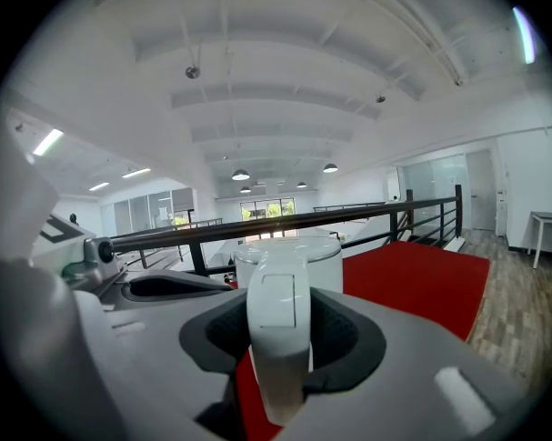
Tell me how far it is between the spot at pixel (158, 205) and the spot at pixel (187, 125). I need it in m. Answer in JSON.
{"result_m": 3.24}
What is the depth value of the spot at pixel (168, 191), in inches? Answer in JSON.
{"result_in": 176}
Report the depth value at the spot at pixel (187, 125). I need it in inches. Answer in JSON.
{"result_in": 116}
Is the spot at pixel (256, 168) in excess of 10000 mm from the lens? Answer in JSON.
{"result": false}
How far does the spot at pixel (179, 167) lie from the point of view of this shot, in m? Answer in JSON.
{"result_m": 3.16}
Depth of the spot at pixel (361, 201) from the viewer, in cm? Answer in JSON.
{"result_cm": 473}
